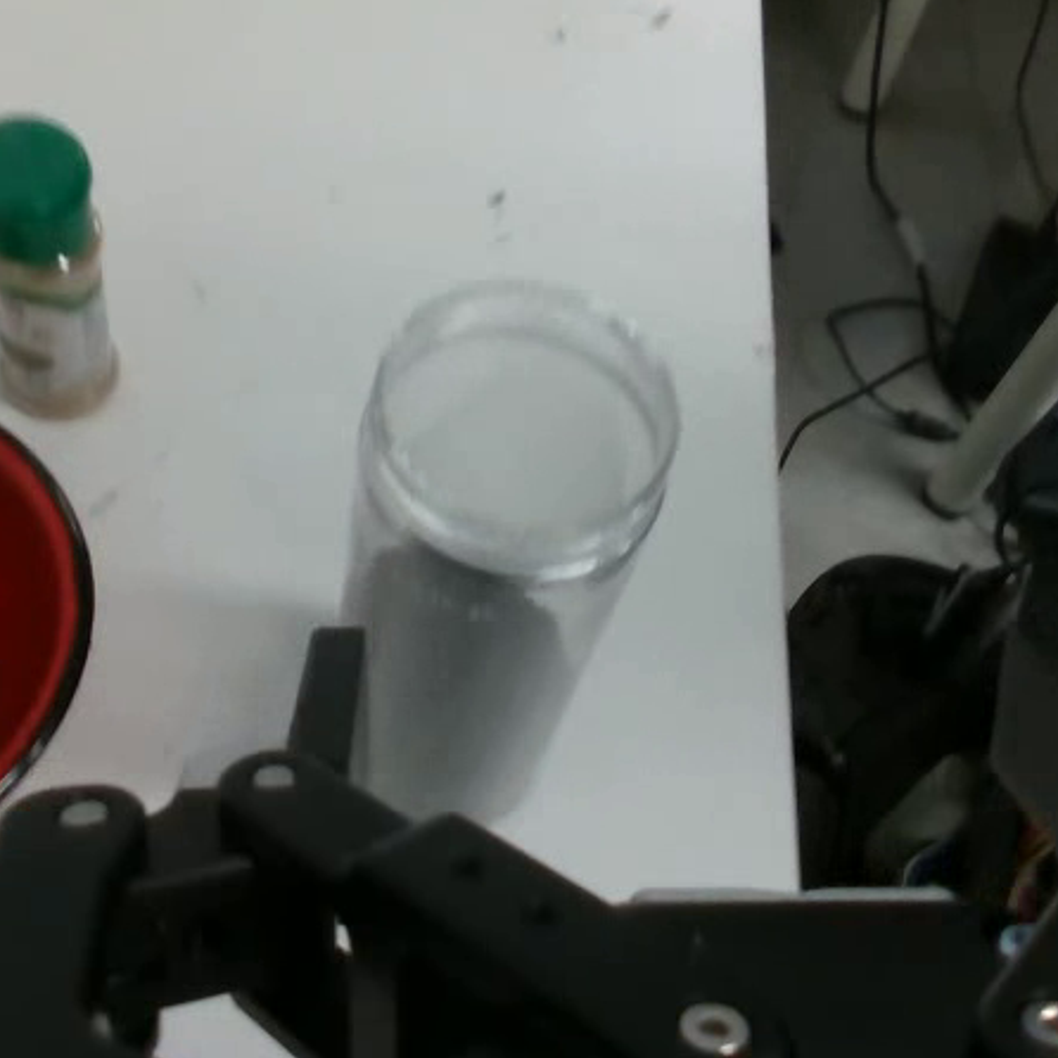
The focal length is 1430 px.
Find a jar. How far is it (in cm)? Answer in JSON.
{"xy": [508, 534], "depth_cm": 27.2}
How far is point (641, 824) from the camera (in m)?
0.43
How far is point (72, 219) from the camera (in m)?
0.40
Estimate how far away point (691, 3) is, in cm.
62.5
